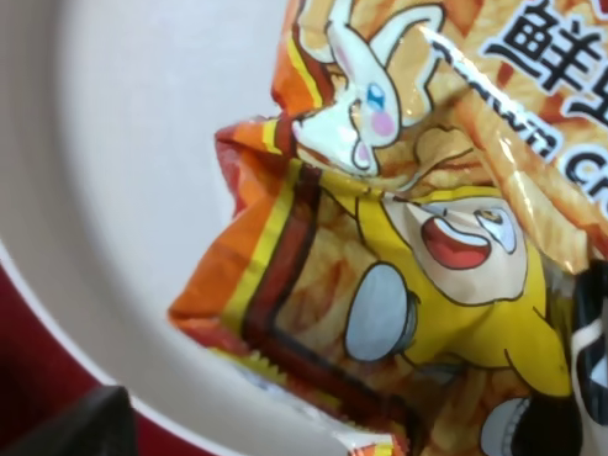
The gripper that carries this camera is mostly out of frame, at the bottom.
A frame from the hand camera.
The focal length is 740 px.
sideways move needed to align with the bag at x=493, y=254, in millimetres? A rough figure will do. Use signs: + is right.
20
sideways move needed to align with the dish at x=149, y=130, in millimetres? A rough figure will do. Use signs: + is right.
-73
Measure how far the dish at x=149, y=130 sits above or below the gripper's centerline in the wrist view. [millimetres] A rough figure will do. Positive means up.
23
Question for the scene: gripper goes 53 mm ahead in its facing direction — is the bag at x=493, y=254 still beyond it? Answer yes or no.
yes
How much more must the gripper move forward for its fingers to be level with the dish at x=149, y=130, in millimetres? A rough figure will do.
109
